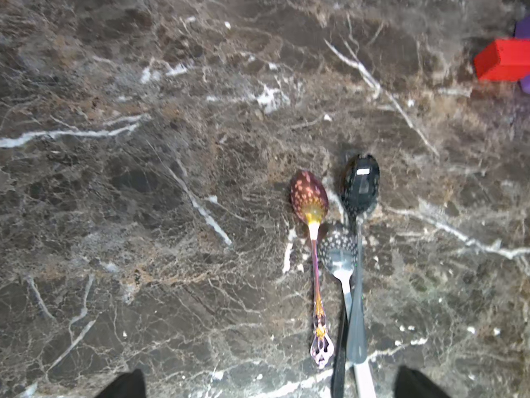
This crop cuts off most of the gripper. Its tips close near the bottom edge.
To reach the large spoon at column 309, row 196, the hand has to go right.
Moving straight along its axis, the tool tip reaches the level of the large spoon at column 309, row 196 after 17.7 centimeters.
